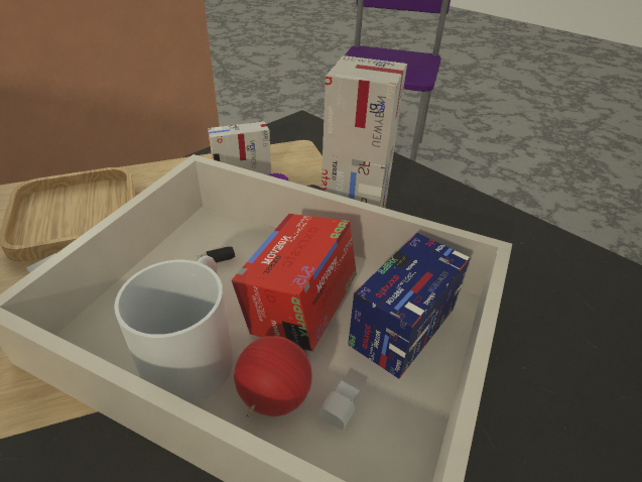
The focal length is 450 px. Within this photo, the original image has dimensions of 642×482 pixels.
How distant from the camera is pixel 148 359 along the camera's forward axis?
353 mm

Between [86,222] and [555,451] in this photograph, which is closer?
[555,451]

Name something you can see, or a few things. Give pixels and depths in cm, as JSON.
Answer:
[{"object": "box", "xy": [297, 279], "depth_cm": 40.1}, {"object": "plug", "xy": [340, 405], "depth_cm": 38.2}, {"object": "USB stick", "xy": [220, 254], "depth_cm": 53.1}, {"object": "tray", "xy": [60, 210], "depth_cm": 60.3}]

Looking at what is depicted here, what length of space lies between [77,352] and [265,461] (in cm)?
17.4

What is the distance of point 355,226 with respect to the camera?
52.5cm

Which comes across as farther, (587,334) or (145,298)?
(587,334)

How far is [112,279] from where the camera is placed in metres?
0.498

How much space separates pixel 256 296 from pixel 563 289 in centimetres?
35.5

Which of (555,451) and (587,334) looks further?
(587,334)

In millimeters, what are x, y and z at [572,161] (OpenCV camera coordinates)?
(1280, -403, 2320)

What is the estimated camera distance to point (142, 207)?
508 millimetres

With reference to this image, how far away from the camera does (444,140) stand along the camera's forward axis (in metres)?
2.458

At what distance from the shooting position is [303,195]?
0.530 m

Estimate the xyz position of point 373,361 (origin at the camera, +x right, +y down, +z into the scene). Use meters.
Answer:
(0.050, 0.116, 0.435)

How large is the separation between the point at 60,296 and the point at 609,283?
0.600 meters

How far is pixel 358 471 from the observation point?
0.359 meters

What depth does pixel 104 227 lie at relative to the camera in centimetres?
46.6

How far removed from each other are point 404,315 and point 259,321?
0.460 ft
